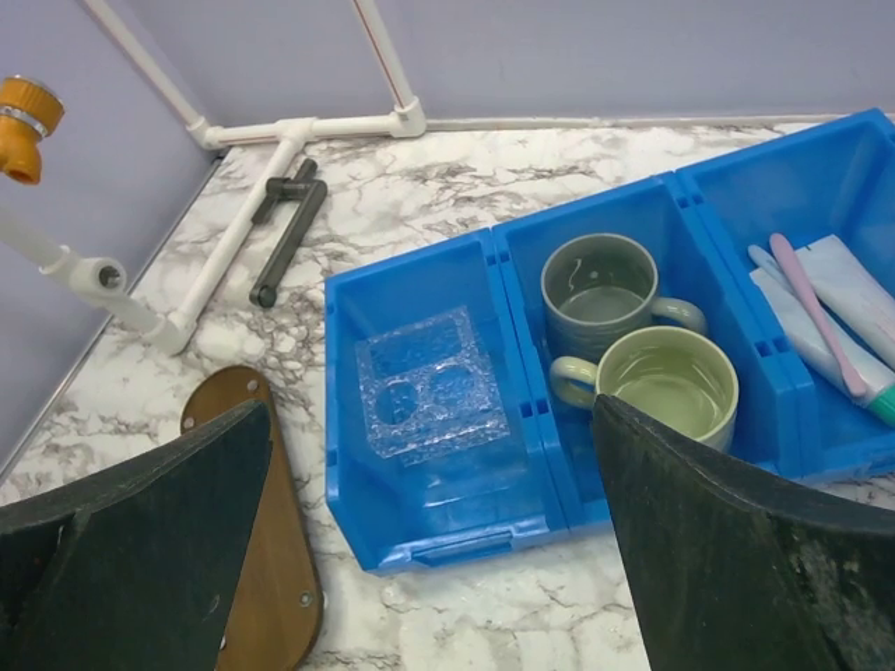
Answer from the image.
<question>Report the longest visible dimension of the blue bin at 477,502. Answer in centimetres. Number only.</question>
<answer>24.8</answer>
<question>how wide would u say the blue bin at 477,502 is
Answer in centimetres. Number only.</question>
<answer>14.9</answer>
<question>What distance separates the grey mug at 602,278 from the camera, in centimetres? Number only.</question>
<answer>47.9</answer>
